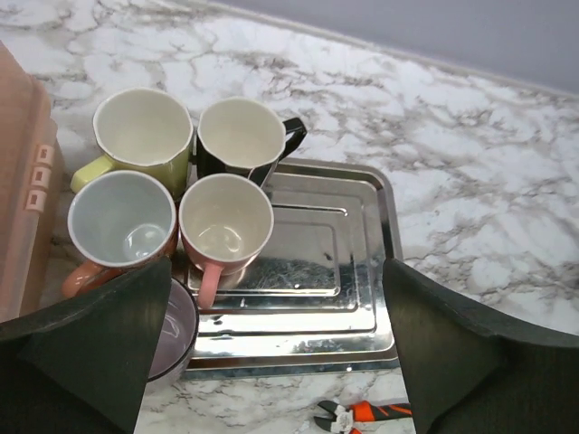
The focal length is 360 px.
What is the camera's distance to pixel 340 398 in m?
0.379

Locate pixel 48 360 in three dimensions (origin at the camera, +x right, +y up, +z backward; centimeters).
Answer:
(-5.2, -2.9, -7.4)

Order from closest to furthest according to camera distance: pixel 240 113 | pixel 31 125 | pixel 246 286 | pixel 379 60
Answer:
pixel 31 125 → pixel 240 113 → pixel 246 286 → pixel 379 60

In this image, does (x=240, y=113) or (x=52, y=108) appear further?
(x=52, y=108)

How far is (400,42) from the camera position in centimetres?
60.8

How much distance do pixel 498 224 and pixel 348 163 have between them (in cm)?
24.8

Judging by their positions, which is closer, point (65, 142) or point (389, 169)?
point (65, 142)

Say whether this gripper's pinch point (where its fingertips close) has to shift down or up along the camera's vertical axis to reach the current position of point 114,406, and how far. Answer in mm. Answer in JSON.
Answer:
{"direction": "down", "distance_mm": 35}

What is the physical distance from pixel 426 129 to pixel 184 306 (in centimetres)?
45.3

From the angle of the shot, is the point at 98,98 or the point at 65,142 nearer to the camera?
the point at 65,142

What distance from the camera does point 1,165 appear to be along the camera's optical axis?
0.234 meters

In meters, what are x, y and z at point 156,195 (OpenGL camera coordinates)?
(-0.119, 0.022, -0.310)

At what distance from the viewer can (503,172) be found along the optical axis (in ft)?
1.875

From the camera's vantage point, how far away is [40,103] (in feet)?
0.932

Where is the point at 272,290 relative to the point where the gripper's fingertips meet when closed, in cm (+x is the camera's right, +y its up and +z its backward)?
(-1.6, -5.9, -25.2)

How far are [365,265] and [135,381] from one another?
1.174ft

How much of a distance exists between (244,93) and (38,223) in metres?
0.314

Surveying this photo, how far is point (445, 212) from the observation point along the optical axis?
509mm

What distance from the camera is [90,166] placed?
294 mm

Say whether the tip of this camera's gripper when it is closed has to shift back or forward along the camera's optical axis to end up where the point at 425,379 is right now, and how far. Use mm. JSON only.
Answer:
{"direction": "back", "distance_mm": 47}

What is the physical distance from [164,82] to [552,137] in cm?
66.6

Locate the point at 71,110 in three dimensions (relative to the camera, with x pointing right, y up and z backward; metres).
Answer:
(-0.260, 0.131, -0.414)

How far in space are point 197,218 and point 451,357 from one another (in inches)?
11.94

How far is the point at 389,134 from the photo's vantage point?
1.753 ft

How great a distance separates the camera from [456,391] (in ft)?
0.275

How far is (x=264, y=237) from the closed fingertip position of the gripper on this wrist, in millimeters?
167

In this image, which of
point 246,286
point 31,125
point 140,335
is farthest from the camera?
point 246,286
